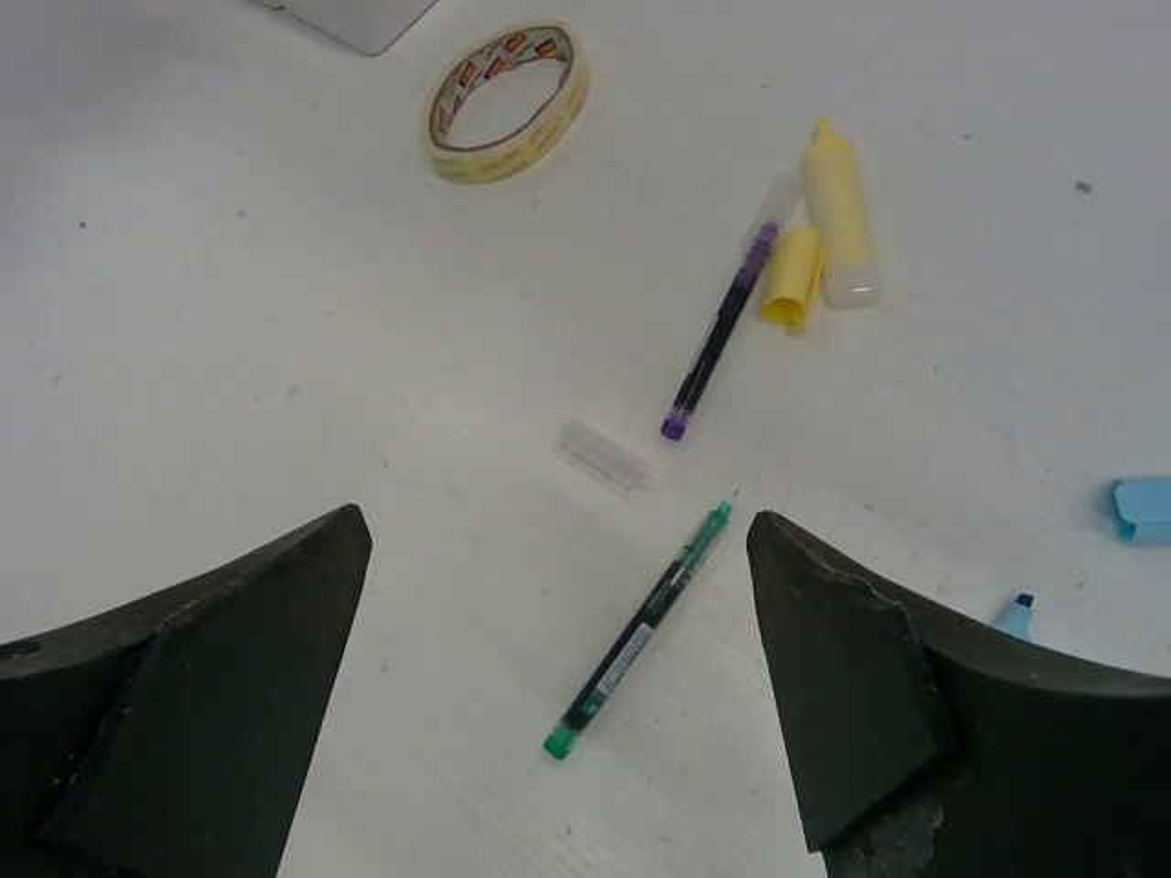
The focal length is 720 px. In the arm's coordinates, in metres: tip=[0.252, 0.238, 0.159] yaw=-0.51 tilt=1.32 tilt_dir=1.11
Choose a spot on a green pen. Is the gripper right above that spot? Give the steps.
Green pen: pixel (599, 686)
Where the gripper would land: (633, 640)
Offset right in the picture ≈ -0.013 m
Offset up in the picture ≈ -0.016 m
Picture right, in the arm's axes = (cos(yaw), sin(yaw)) = (cos(-0.51), sin(-0.51)) = (0.873, -0.488)
Picture up, in the arm's axes = (-sin(yaw), cos(yaw)) = (0.488, 0.873)
Move = offset right × picture right + offset up × picture up = -0.013 × (0.873, -0.488) + (-0.016) × (0.488, 0.873) = (-0.019, -0.008) m
Target = tip + move = (0.252, 0.238) + (-0.019, -0.008) = (0.233, 0.230) m
Distance to move = √((-0.019)² + (-0.008)²) = 0.021 m
Lined up (within 0.02 m)? 0.021 ≥ 0.02, so no
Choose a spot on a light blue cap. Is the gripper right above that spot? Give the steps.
Light blue cap: pixel (1140, 502)
Where the gripper would land: (633, 640)
Offset right in the picture ≈ 0.182 m
Offset up in the picture ≈ 0.041 m
Picture right, in the arm's axes = (cos(yaw), sin(yaw)) = (cos(-0.51), sin(-0.51)) = (0.873, -0.488)
Picture up, in the arm's axes = (-sin(yaw), cos(yaw)) = (0.488, 0.873)
Move = offset right × picture right + offset up × picture up = 0.182 × (0.873, -0.488) + 0.041 × (0.488, 0.873) = (0.179, -0.053) m
Target = tip + move = (0.252, 0.238) + (0.179, -0.053) = (0.431, 0.185) m
Distance to move = √(0.179² + (-0.053)²) = 0.187 m
Lined up (within 0.02 m)? 0.187 ≥ 0.02, so no
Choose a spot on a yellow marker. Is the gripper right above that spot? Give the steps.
Yellow marker: pixel (831, 169)
Where the gripper would land: (633, 640)
Offset right in the picture ≈ 0.098 m
Offset up in the picture ≈ 0.207 m
Picture right, in the arm's axes = (cos(yaw), sin(yaw)) = (cos(-0.51), sin(-0.51)) = (0.873, -0.488)
Picture up, in the arm's axes = (-sin(yaw), cos(yaw)) = (0.488, 0.873)
Move = offset right × picture right + offset up × picture up = 0.098 × (0.873, -0.488) + 0.207 × (0.488, 0.873) = (0.187, 0.133) m
Target = tip + move = (0.252, 0.238) + (0.187, 0.133) = (0.439, 0.371) m
Distance to move = √(0.187² + 0.133²) = 0.229 m
Lined up (within 0.02 m)? 0.229 ≥ 0.02, so no
